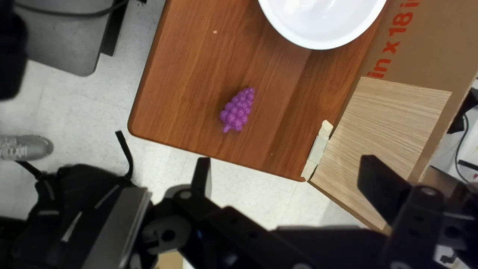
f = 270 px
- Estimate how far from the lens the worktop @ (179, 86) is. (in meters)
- 0.419 meters
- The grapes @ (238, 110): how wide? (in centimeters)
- 3.8 centimeters
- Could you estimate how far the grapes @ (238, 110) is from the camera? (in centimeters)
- 42.1 centimeters
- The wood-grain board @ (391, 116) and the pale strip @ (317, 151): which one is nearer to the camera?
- The wood-grain board
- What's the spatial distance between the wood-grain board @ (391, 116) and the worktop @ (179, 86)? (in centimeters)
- 34.4 centimeters
